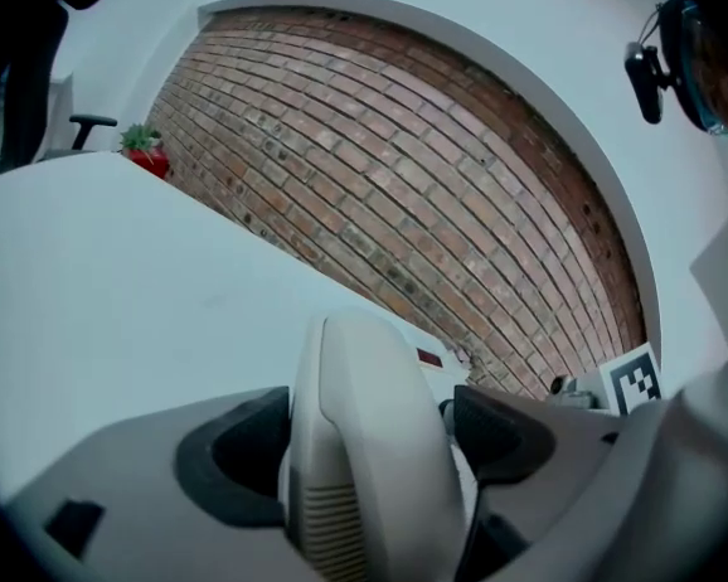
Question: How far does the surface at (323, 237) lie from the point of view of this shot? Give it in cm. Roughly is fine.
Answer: 54 cm.

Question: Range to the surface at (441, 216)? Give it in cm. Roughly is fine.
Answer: 46 cm.

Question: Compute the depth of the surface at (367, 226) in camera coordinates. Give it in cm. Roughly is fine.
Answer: 51 cm.

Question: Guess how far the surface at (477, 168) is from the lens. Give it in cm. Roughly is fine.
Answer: 41 cm.

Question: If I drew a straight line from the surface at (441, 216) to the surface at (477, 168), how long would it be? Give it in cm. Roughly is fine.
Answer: 17 cm.

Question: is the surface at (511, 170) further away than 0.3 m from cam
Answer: Yes.

